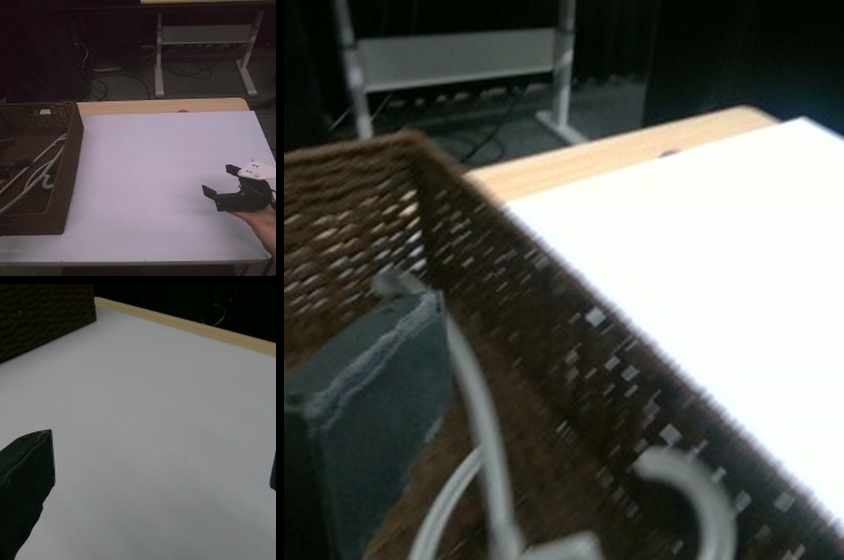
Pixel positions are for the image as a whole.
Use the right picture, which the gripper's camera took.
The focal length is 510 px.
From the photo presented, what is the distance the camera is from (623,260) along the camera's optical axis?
0.443 meters

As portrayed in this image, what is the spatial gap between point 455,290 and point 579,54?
2383 mm

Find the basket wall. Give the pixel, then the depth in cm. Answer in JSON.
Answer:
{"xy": [609, 351], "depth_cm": 23.3}

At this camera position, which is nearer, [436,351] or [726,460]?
[436,351]

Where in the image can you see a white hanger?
[481, 430]

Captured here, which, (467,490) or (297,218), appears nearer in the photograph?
(467,490)

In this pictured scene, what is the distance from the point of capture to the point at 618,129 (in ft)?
7.299

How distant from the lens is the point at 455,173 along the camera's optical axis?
0.967 ft

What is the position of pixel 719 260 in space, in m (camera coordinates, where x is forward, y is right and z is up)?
(0.454, 0.144, 0.018)

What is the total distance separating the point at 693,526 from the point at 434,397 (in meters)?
0.187

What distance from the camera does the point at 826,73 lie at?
1.114m

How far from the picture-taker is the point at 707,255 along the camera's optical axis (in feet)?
1.503

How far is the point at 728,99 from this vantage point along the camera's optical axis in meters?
1.449

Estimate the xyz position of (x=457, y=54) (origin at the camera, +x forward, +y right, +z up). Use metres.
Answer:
(1.755, -0.346, 0.754)

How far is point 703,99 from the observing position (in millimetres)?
1554

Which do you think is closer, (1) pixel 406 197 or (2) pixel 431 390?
(2) pixel 431 390

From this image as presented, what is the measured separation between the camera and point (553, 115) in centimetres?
208.1

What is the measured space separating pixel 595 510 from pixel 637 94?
2524 millimetres

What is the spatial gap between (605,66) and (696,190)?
89.47 inches
